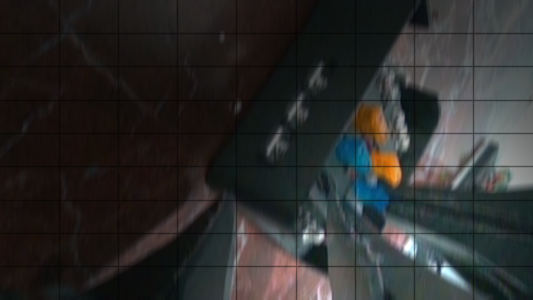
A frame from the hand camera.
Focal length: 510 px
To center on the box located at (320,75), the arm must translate right.
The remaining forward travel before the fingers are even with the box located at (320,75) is 3.1 centimetres.
